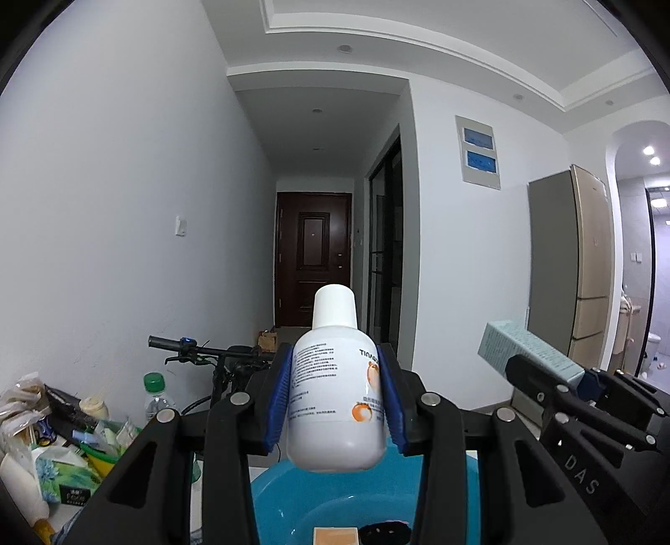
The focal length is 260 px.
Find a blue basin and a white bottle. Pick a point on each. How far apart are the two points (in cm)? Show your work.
Blue basin: at (398, 489), depth ≈ 29.8 cm
White bottle: at (335, 390), depth ≈ 8.2 cm
Offset in the image plane ≈ 30.3 cm
Depth offset = 29.8 − 8.2 = 21.6 cm
Straight-line distance = √(offset in the image plane² + depth offset²) = √(30.3² + 21.6²) = 37.2 cm
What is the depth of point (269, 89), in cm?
150.6
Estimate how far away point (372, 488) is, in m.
0.31
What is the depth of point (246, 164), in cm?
210.3
